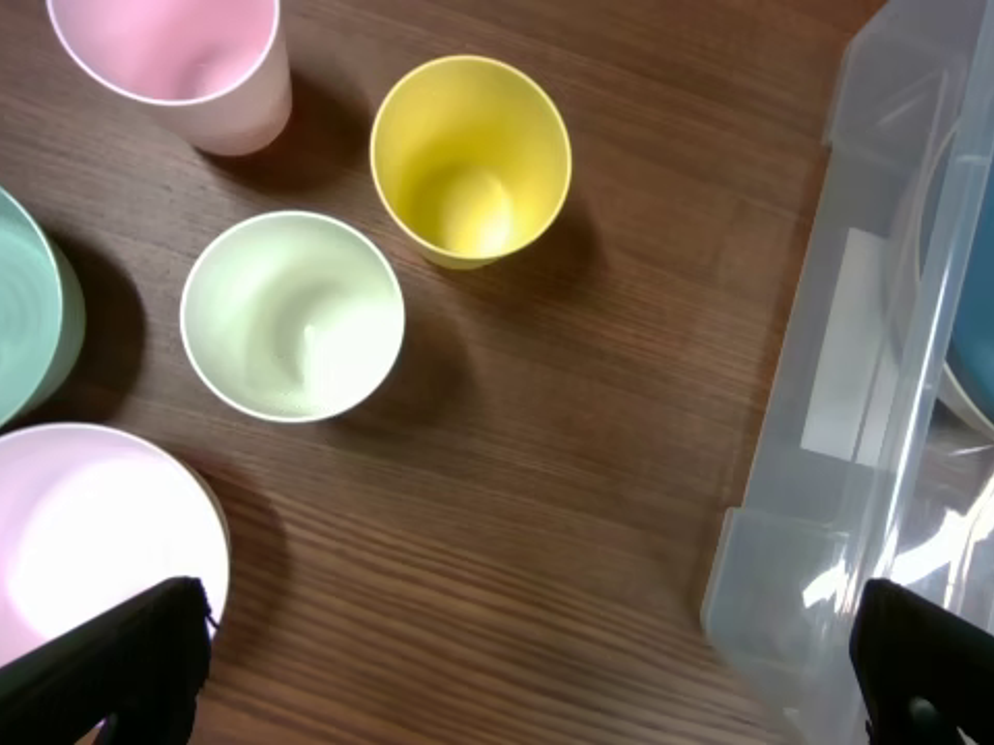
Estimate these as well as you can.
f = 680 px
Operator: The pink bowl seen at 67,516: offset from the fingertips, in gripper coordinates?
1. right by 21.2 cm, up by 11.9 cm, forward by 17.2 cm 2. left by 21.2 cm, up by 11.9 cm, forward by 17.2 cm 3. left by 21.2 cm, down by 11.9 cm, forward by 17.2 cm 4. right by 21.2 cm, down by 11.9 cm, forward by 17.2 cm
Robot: 3.
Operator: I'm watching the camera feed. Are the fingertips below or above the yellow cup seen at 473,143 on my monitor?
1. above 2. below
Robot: 2.
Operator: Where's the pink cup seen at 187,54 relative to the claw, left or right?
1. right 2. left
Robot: 2.
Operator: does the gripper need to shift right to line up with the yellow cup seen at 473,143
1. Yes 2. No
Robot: 2.
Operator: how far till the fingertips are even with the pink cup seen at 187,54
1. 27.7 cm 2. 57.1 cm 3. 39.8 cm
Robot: 1.
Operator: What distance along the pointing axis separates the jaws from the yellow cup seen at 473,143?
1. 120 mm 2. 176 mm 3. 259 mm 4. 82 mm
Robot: 3.
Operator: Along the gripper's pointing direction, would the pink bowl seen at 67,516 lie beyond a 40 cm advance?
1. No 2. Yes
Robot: 1.
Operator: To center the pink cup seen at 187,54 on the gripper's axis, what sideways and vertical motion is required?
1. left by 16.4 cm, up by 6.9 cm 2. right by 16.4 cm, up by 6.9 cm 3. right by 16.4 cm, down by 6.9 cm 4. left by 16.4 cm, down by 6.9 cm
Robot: 1.
